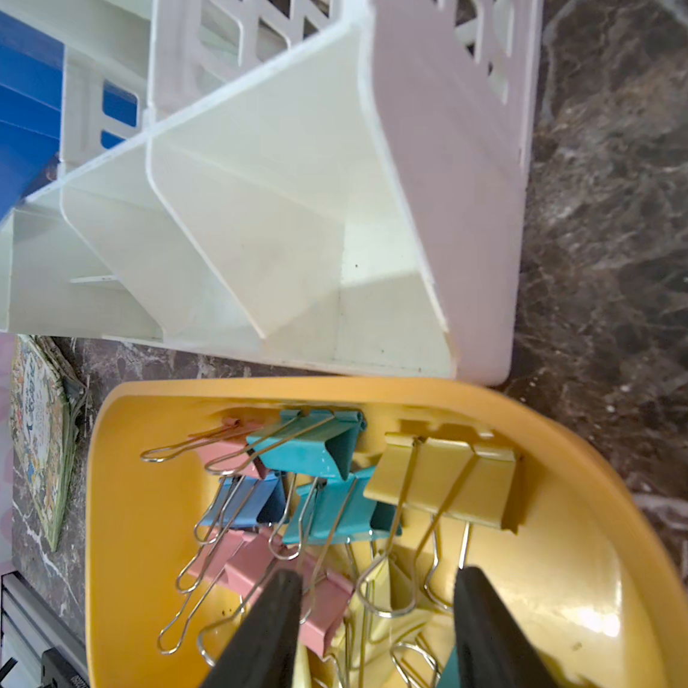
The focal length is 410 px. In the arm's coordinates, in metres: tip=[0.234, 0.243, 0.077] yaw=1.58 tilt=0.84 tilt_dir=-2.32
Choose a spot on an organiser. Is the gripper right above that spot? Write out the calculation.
Organiser: at (292, 216)
Going straight down, the gripper lands at: (483, 527)
Offset right in the image ≈ -0.063 m
Offset up in the image ≈ 0.110 m
Image right, in the arm's axes = (cos(yaw), sin(yaw)) = (cos(1.58), sin(1.58)) = (-0.009, 1.000)
Image up, in the arm's axes = (-sin(yaw), cos(yaw)) = (-1.000, -0.009)
Move = offset right × image right + offset up × image up = -0.063 × (-0.009, 1.000) + 0.110 × (-1.000, -0.009) = (-0.109, -0.064) m
New position = tip + move = (0.234, 0.243) + (-0.109, -0.064) = (0.125, 0.179) m
Distance to move = √((-0.109)² + (-0.064)²) = 0.126 m
Lined up (within 0.02 m)? 0.126 ≥ 0.02, so no
